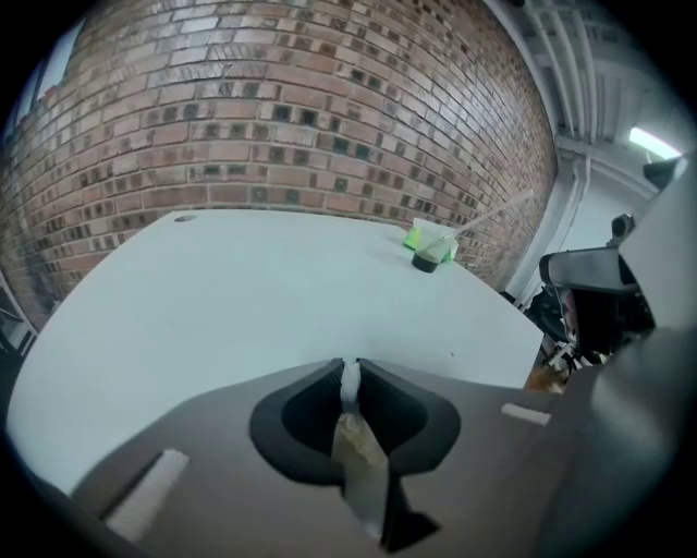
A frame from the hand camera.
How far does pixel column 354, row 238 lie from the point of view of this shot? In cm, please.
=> 38.5 cm
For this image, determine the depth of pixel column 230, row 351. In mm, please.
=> 123 mm
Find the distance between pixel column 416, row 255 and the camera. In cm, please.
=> 30.9 cm
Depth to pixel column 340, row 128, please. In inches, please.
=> 15.4 in
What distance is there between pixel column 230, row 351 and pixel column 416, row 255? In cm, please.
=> 32.6 cm
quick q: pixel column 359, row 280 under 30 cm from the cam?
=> yes
